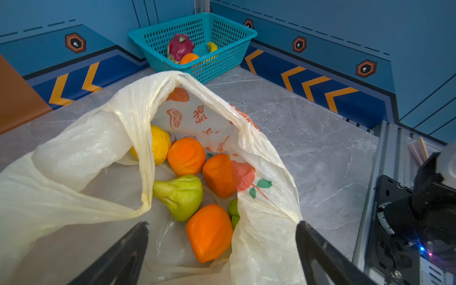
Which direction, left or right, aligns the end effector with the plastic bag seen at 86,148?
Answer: left
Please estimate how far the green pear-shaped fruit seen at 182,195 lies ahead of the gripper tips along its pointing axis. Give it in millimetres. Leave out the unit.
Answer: 130
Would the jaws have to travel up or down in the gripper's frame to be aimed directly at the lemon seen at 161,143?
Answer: down
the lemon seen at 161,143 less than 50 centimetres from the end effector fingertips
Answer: yes
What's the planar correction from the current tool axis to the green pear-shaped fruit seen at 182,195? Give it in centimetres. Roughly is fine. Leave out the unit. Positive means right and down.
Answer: -6, 10
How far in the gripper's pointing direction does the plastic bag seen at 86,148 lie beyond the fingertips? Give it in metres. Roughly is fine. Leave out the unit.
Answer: 0.08
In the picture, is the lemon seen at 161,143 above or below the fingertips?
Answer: above
